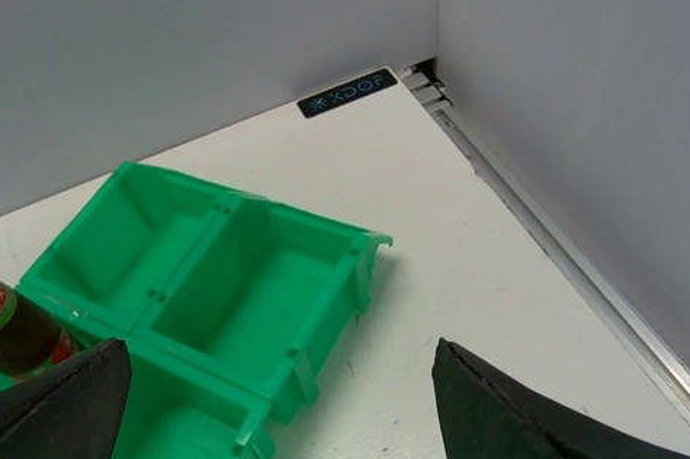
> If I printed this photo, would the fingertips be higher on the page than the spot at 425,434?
Yes
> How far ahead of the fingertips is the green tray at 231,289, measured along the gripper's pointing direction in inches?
Approx. 9.0 inches
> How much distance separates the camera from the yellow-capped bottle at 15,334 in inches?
Approx. 14.7 inches
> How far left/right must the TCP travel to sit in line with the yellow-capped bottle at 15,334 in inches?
7.3 inches left
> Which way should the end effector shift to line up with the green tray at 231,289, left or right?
Left
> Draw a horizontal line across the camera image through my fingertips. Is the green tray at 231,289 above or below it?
Above
